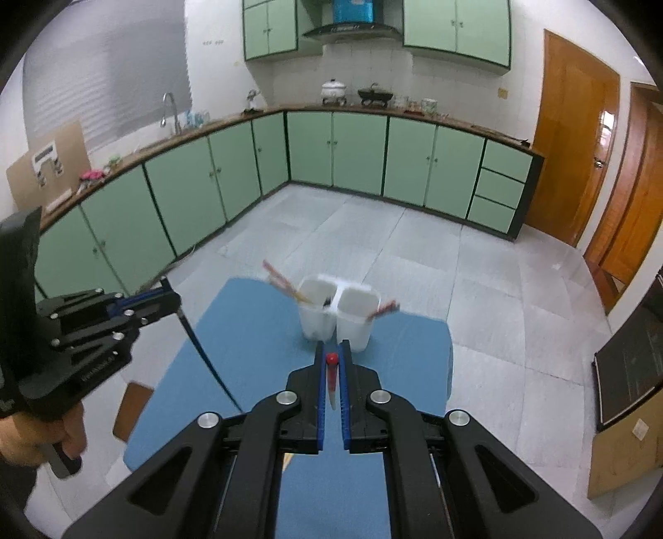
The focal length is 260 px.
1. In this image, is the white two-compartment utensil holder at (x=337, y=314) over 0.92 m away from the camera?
No.
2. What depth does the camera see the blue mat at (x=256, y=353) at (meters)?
Roughly 0.508 m from the viewpoint.
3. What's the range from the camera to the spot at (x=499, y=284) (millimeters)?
Roughly 1361 mm from the viewpoint.
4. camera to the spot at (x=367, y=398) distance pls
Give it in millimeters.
79 mm.
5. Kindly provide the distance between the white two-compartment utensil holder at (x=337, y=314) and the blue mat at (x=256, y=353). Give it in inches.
Estimated: 8.1 in.
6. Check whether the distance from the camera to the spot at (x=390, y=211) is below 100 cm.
No.
